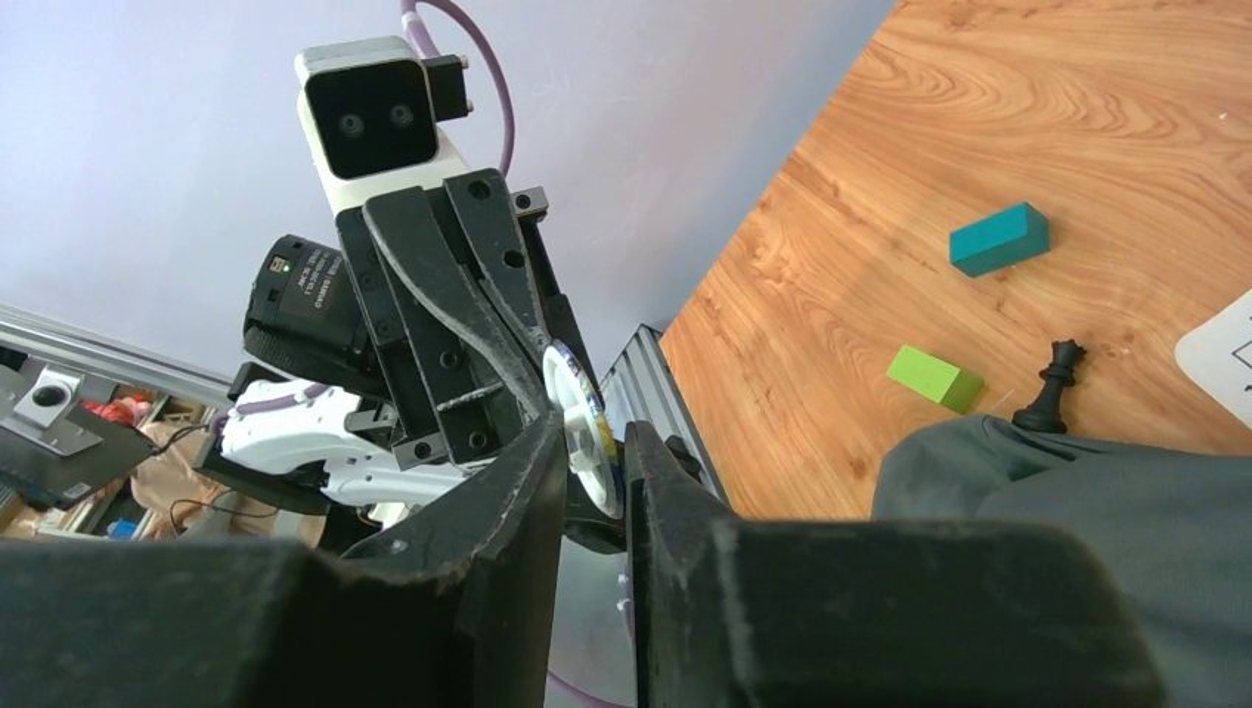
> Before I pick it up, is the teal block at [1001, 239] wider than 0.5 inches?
Yes
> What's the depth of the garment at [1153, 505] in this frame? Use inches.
10.4 inches
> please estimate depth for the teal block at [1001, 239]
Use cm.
38.8 centimetres
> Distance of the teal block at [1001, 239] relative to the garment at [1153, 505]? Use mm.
182 millimetres
